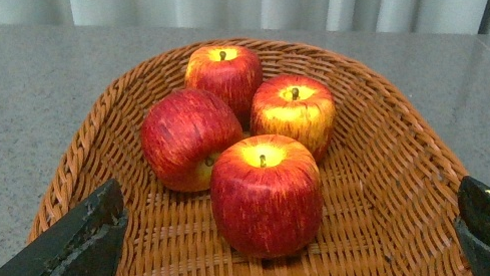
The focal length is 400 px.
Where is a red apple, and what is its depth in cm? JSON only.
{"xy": [293, 105], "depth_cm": 28.8}
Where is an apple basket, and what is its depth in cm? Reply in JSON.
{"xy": [384, 268], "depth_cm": 24.1}
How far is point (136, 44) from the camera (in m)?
0.577
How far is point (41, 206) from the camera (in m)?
0.212
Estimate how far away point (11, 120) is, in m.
0.401
